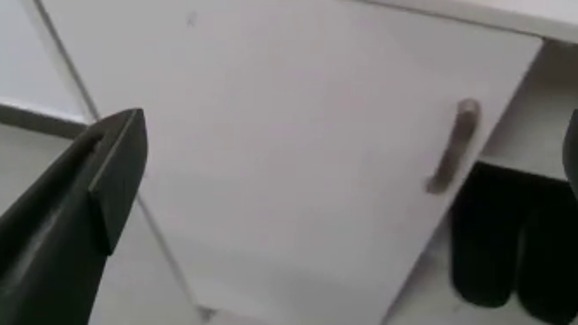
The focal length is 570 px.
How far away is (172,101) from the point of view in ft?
1.255

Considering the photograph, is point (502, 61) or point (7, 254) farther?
point (502, 61)

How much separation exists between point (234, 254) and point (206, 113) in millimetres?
283

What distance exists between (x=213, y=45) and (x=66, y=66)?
0.108m

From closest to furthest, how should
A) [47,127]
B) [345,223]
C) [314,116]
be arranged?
1. [314,116]
2. [345,223]
3. [47,127]

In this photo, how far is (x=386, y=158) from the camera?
0.386m

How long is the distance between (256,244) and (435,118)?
0.303 metres

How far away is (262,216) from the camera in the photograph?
0.521m

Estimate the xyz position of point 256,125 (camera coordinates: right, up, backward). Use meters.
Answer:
(-0.021, 0.025, -0.387)

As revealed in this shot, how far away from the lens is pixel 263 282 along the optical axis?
27.85 inches

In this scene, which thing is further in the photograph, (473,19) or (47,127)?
(47,127)

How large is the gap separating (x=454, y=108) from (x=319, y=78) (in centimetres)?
8.0

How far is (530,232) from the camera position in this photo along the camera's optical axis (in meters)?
0.682

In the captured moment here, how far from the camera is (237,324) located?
39.74 inches

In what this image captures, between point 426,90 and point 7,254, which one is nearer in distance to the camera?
point 7,254

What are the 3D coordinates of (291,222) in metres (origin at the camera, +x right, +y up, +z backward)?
(0.003, -0.054, -0.520)

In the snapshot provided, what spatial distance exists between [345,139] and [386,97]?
0.057 meters

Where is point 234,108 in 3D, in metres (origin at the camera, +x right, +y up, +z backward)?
(-0.035, 0.036, -0.373)

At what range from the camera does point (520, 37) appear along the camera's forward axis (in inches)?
10.44

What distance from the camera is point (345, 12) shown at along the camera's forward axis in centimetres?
27.9

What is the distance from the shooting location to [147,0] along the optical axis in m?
0.303

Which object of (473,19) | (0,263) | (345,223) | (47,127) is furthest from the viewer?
(47,127)

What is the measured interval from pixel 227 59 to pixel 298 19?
59 mm
